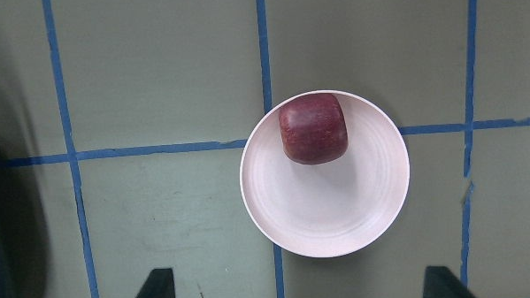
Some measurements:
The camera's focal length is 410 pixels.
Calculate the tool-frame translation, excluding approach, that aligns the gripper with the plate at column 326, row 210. It's 5.2 centimetres right and 7.1 centimetres down in the gripper's frame.
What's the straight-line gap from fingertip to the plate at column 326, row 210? 35.2 centimetres in a straight line.
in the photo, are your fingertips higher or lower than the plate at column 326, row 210 The fingertips are lower in the photo.
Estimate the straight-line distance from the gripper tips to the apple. 27.2 centimetres.
